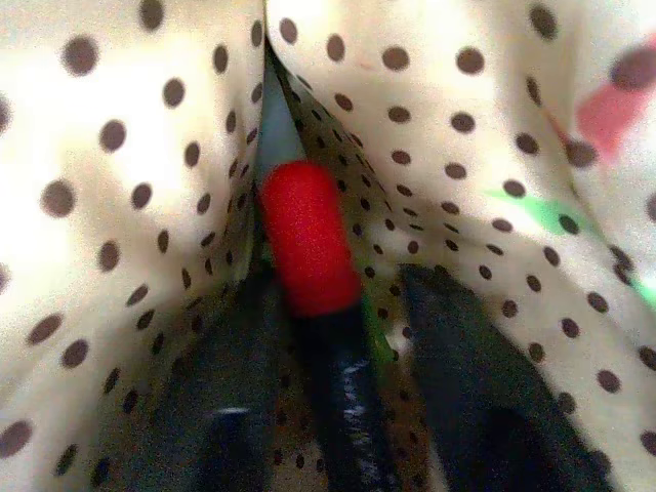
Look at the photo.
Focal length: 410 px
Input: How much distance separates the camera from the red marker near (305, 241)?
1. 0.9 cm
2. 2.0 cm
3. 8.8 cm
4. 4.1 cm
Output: 3
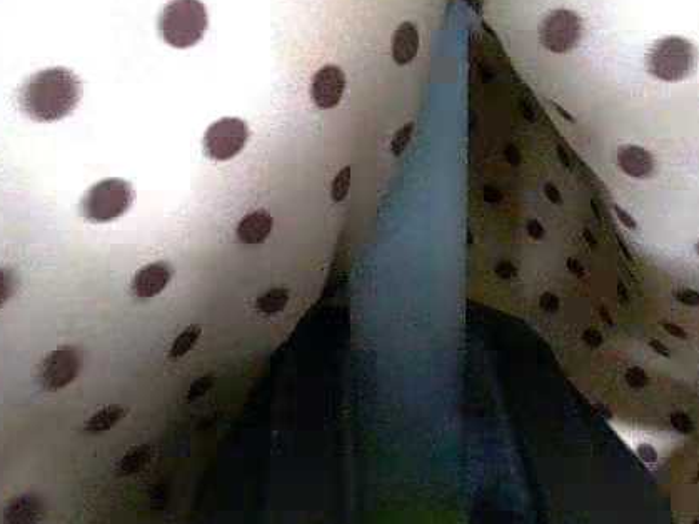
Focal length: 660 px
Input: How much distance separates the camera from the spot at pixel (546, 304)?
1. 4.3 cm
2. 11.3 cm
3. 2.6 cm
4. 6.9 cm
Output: 2
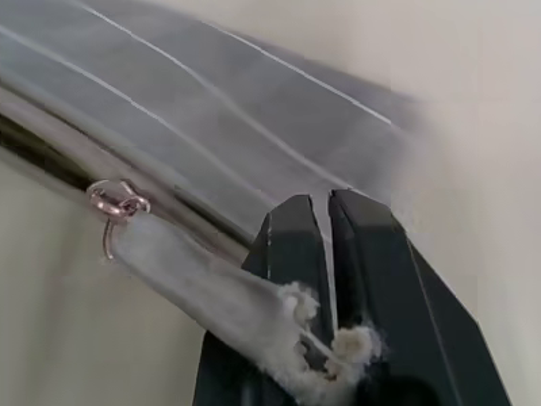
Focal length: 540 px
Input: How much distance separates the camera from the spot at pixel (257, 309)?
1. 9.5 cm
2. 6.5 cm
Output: 2
